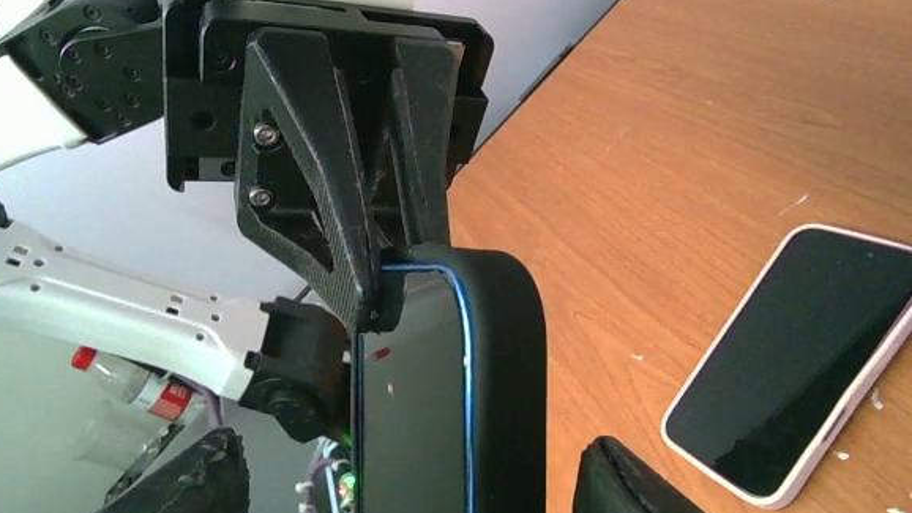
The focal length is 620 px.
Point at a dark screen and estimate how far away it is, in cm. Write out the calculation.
Pixel: (786, 357)
Opposite edges: (712, 468), (869, 241)
Span in the image = √((869 − 712)² + (468 − 241)²) = 276 px
Physical span ≈ 14.4 cm
Depth = focal length × physical span / span in the image = 620 × 14.4 / 276 = 32.3 cm
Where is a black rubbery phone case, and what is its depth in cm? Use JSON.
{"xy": [510, 341], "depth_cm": 8.9}
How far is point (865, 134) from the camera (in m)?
0.37
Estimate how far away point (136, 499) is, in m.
0.07
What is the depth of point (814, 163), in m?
0.38
